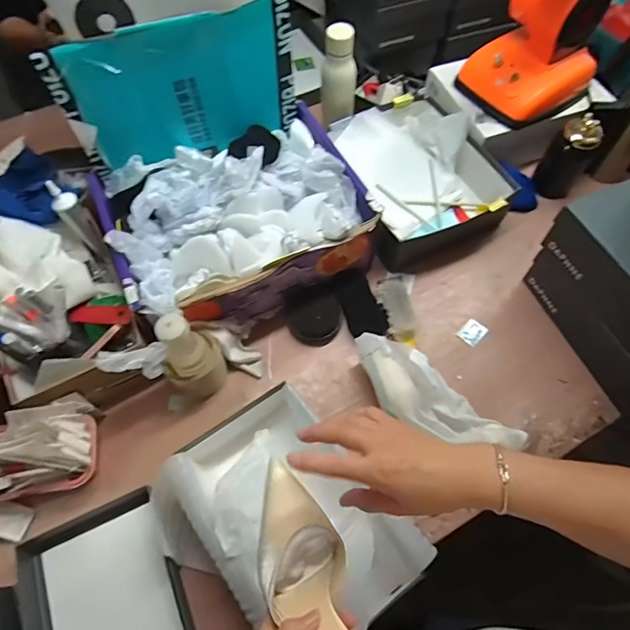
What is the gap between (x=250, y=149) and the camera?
685 mm

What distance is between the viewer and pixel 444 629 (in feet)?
2.065

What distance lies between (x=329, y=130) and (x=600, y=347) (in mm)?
604

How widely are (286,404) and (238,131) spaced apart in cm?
47.1

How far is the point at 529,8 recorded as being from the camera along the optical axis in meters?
0.790

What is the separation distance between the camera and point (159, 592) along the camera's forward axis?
57.5 cm

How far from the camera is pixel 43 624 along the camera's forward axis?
1.863 ft

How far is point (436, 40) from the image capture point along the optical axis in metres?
0.993

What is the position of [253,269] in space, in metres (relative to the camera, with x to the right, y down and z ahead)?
(-0.093, -0.069, 0.667)

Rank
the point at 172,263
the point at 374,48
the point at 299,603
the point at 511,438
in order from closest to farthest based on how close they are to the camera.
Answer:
the point at 299,603 < the point at 511,438 < the point at 172,263 < the point at 374,48

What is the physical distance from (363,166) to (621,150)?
48.1cm

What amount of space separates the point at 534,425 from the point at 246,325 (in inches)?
18.72

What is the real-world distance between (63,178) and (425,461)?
0.746 metres

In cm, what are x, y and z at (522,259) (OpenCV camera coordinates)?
(36.2, -9.6, 77.1)

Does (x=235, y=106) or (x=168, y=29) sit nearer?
(x=168, y=29)

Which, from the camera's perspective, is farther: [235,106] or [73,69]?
[235,106]

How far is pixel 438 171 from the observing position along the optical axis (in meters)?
0.852

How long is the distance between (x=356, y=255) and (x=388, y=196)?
0.596ft

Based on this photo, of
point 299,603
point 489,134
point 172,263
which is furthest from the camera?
point 489,134

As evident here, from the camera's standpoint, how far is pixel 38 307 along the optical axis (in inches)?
25.03

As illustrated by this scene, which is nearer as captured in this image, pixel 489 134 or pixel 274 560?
pixel 274 560

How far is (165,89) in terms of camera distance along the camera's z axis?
0.667 m

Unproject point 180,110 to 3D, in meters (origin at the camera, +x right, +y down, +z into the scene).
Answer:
(-0.213, -0.325, 0.702)
